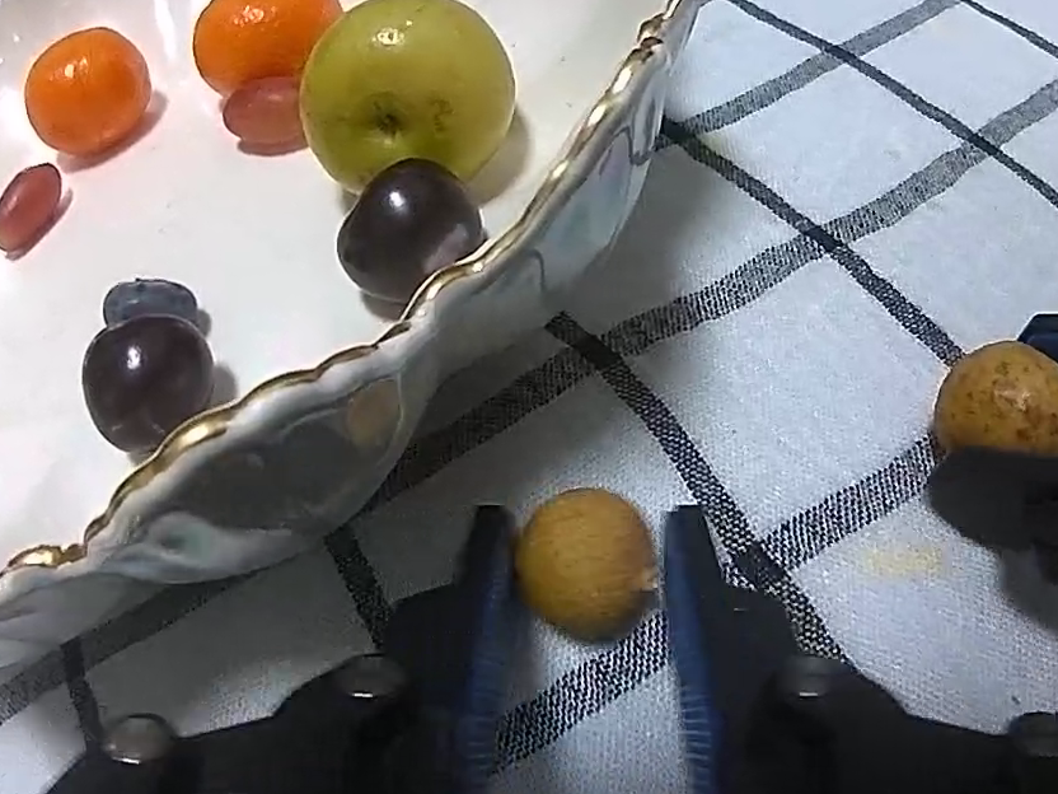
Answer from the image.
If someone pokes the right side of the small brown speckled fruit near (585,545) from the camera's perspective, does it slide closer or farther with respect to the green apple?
closer
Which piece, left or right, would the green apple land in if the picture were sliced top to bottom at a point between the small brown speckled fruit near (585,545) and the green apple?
left
